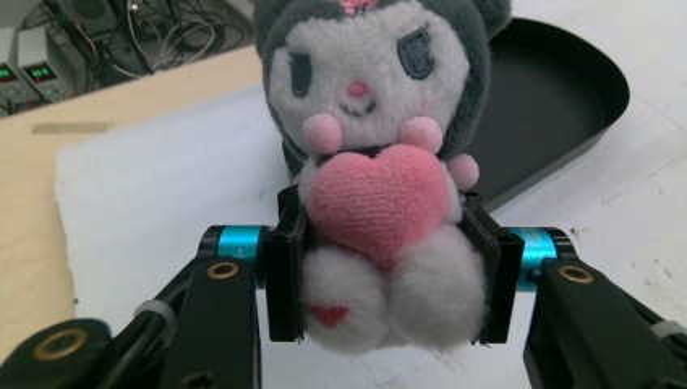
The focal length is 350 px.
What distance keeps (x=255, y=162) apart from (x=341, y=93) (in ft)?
0.682

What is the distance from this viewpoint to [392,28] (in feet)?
0.213

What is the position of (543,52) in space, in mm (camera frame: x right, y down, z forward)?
(197, -137, 340)

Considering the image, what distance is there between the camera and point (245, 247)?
0.081 meters

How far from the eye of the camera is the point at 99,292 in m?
0.205

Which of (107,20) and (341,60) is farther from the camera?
(107,20)

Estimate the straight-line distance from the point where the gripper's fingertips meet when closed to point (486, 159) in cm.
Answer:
18.9

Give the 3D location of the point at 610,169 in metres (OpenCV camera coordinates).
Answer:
(0.207, -0.018, 0.269)

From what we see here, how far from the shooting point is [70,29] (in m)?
1.078

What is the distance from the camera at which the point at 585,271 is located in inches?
2.74

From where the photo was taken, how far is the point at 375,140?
0.066 metres

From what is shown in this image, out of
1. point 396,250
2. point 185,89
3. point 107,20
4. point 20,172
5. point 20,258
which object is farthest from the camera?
point 107,20

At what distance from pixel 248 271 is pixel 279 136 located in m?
0.220

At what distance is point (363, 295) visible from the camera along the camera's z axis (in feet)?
0.207

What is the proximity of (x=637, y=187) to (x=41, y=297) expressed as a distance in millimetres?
413

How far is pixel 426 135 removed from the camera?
0.064 meters

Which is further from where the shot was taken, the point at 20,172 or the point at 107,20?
the point at 107,20

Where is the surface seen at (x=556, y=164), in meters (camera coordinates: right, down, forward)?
(0.150, -0.020, 0.245)

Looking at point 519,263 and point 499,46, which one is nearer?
point 519,263

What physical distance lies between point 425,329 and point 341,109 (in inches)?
1.70

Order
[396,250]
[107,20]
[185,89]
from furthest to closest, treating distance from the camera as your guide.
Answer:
[107,20]
[185,89]
[396,250]

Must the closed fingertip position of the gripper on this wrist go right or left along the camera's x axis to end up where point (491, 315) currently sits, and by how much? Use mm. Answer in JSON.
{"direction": "right", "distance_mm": 21}

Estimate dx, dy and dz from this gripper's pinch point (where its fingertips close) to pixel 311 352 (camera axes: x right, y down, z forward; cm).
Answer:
(-2.7, 8.0, 7.7)

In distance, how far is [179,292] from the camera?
7.1 centimetres

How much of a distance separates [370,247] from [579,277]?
0.042 m

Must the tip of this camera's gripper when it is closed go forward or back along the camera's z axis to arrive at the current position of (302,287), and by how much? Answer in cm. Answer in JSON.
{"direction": "back", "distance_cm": 4.2}

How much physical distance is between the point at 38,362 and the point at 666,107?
17.12 inches
